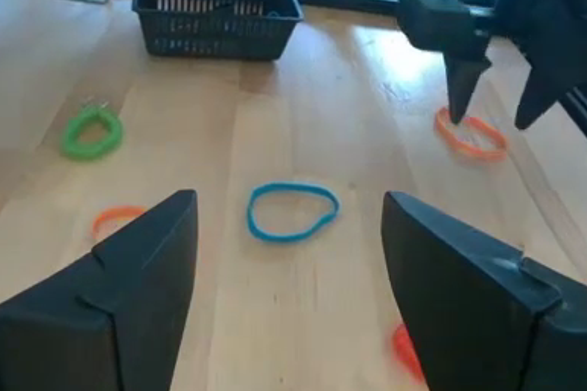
> what's the side-to-side gap from the fingers to the black basket at <219, 14>
Left 3.3cm
> gripper pushed 70cm where it points... still short of the black basket at <219, 14>?
No
